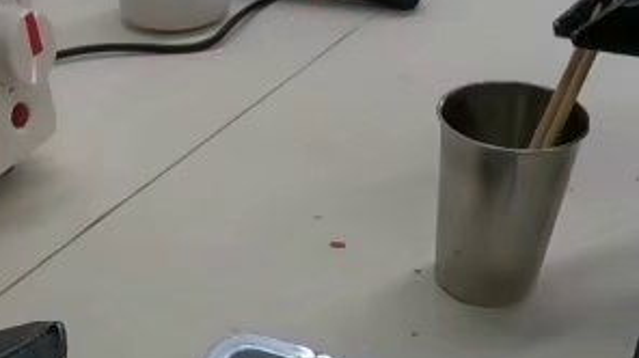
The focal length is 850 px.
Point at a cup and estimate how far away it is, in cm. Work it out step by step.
Location: (501, 188)
Endpoints: (510, 303), (514, 83)
Apparent size = sqrt((514 - 510)^2 + (303 - 83)^2) = 220 px
Actual size: about 9.3 cm
Depth = focal length * actual size / apparent size = 850 * 9.3 / 220 = 35.9 cm
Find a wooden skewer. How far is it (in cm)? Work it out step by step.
Location: (564, 98)
Endpoints: (540, 147), (588, 50)
Apparent size = sqrt((588 - 540)^2 + (147 - 50)^2) = 108 px
Actual size: about 4.0 cm
Depth = focal length * actual size / apparent size = 850 * 4.0 / 108 = 31.5 cm
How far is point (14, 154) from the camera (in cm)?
42.3
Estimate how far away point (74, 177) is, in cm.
45.4
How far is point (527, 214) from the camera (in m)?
0.340
